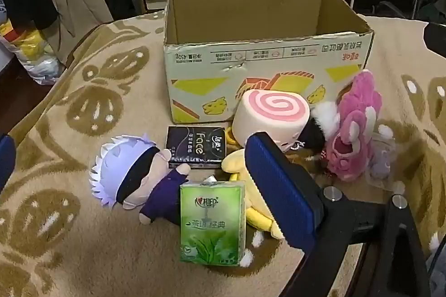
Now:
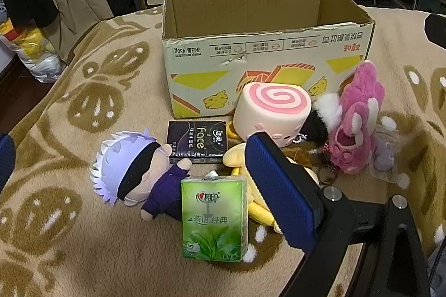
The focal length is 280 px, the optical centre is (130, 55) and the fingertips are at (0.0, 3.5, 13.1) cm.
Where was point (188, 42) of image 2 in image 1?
[190, 48]
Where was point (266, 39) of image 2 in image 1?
[266, 46]
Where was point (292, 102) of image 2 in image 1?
[291, 109]
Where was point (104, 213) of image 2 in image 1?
[102, 216]
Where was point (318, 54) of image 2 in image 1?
[317, 63]
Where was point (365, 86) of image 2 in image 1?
[363, 95]
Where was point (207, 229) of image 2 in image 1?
[205, 233]
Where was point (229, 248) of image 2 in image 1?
[226, 253]
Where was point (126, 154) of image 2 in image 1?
[125, 158]
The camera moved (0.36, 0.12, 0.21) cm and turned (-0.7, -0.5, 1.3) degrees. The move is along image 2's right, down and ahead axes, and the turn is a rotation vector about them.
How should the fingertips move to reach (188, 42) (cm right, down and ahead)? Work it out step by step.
Match in image 1: (190, 48)
Lens distortion: small
Without the rotation = (190, 48) rotated by (0.7, 0.5, -1.3) degrees = (192, 43)
Disparity in x = 192 - 188 = 4 px, too small to triangulate
Estimated depth ≈ 26.2 cm
Right of the camera = (x - centre x) * depth / focal length = (188 - 130) * 26.2 / 280 = 5.4 cm
Down from the camera = (y - centre y) * depth / focal length = (42 - 55) * 26.2 / 280 = -1.2 cm
From the fingertips = (right, down, depth) - fingertips = (5.4, -1.2, 26.2) - (0.0, 3.5, 13.1) = (5.4, -4.7, 13.1) cm
Between the fingers? no
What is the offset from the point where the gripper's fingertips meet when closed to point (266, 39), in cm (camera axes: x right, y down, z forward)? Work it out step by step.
Match in image 1: (266, 46)
Lens distortion: too large to triangulate
Estimated depth ≈ 24.5 cm
Right of the camera ≈ 13.0 cm
Down from the camera ≈ -1.5 cm
From the fingertips = (right, down, depth) - fingertips = (13.0, -1.5, 24.5) - (0.0, 3.5, 13.1) = (13.0, -5.0, 11.4) cm
Between the fingers? no
